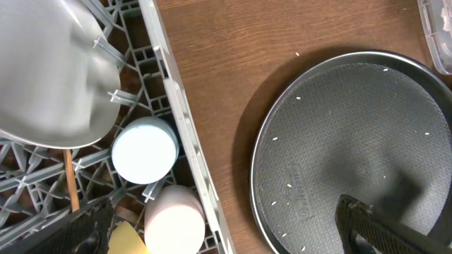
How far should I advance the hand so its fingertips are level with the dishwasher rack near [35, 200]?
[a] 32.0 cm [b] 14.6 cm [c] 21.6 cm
b
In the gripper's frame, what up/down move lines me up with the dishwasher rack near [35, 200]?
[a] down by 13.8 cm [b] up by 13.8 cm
a
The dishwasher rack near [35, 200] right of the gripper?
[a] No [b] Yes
a
